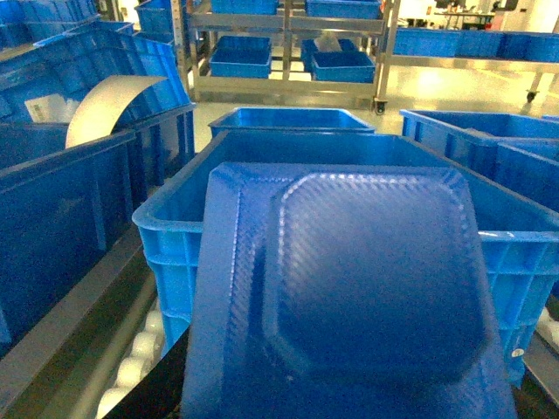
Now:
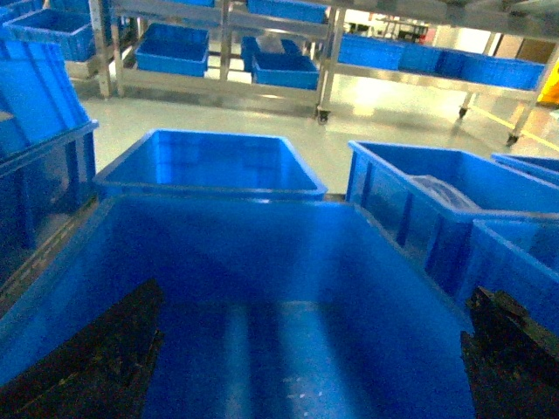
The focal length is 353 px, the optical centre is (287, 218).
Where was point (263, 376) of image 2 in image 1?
hidden
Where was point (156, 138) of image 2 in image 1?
[239, 114]
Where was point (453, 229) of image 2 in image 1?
[484, 153]
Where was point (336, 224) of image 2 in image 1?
[385, 149]
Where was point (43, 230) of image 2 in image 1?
[166, 175]
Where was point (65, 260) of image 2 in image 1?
[209, 149]
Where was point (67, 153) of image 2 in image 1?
[179, 124]
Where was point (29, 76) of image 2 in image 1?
[156, 66]
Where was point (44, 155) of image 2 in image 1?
[167, 121]
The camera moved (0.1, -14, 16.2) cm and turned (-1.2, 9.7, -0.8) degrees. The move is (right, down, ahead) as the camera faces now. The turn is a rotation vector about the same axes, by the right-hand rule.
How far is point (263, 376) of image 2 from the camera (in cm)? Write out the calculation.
Same point in image 1: hidden, so can't triangulate
Depth by eye ≈ 39.9 cm
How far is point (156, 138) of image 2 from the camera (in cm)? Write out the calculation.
Same point in image 1: (239, 114)
Lens distortion: small
With the camera's turn undone = (239, 114) rotated by (1.2, -9.7, 0.8) degrees = (177, 101)
Disparity in y = 101 − 138 = -37 px
Pixels from centre = 101 − 218 = -117 px
Depth = (focal length × move down − pixels from centre × move ahead) / disparity = (353 × (-14) − (-117) × 16.2) / (-37) = (-4942 − (-1895.4)) / (-37) = -3046.6 / (-37) = 82.3 cm
